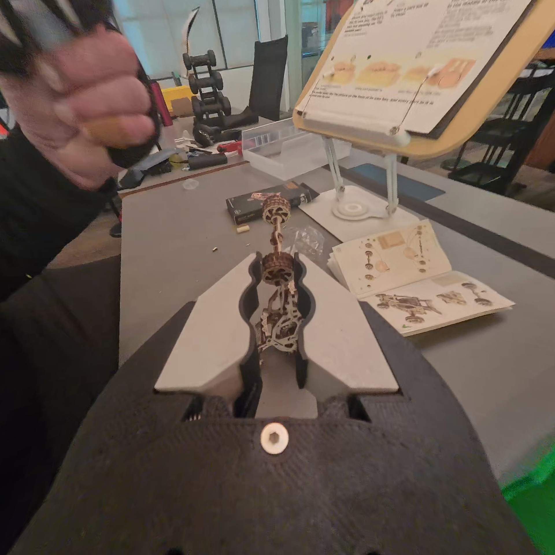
Input: What's the depth to the surface at (314, 97)? Write numbers in words.
Output: forty-four centimetres
Input: Which has more distance from the camera: the surface at (344, 305) or the grey bench at (180, 270)?
Output: the grey bench at (180, 270)
Input: Guess how far the surface at (243, 76) is from the lens. Write numbers in words.
Output: four hundred thirty-six centimetres
Input: which is deeper the surface at (149, 3) or the surface at (1, 279)
Output: the surface at (149, 3)
Input: Depth ordering question: the surface at (483, 167) in front of the surface at (185, 298) relative to the camera? Answer yes or no.
Output: no
